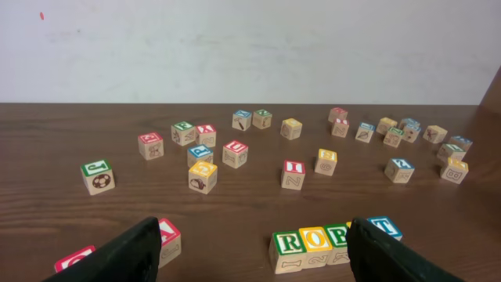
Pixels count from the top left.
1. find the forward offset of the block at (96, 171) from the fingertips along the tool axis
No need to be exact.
0.20 metres
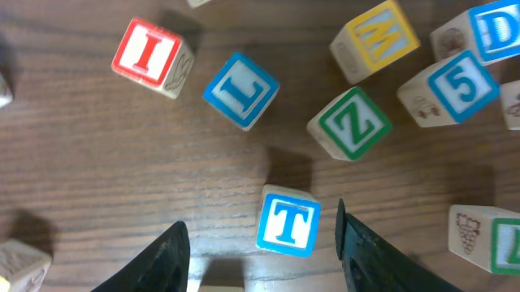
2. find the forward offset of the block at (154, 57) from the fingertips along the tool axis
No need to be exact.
0.07 metres
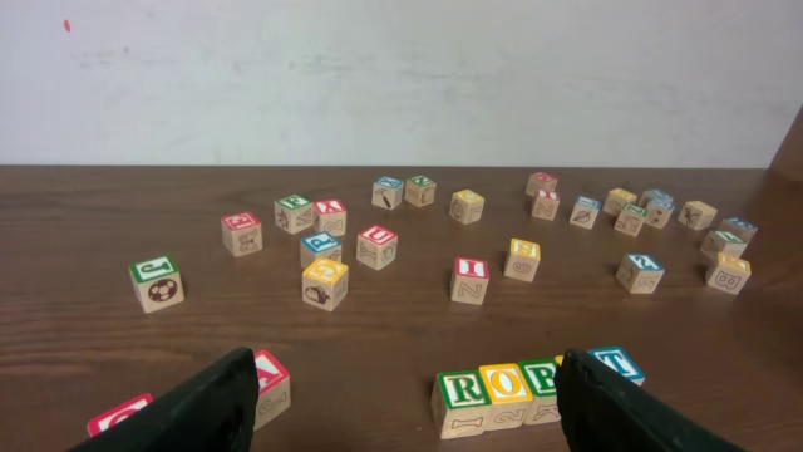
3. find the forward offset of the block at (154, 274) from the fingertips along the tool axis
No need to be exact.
0.20 metres
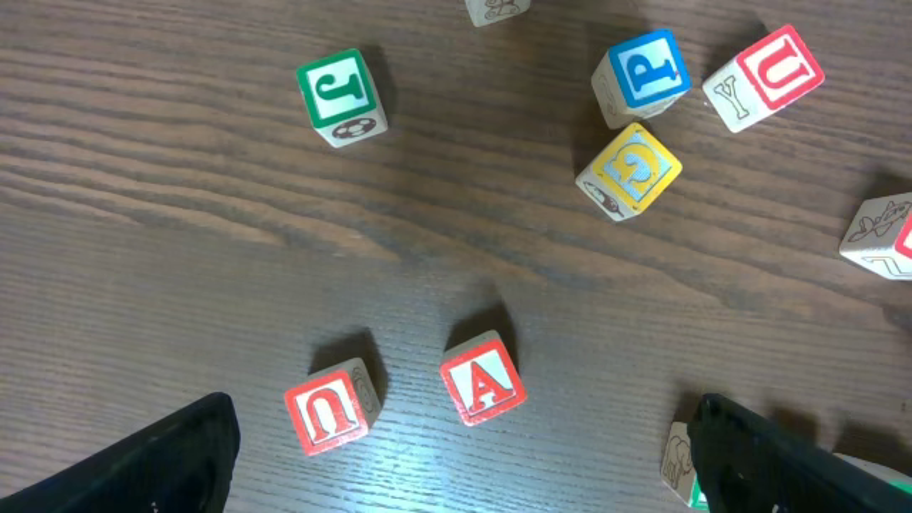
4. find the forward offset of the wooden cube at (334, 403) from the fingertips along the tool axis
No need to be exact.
0.08 metres
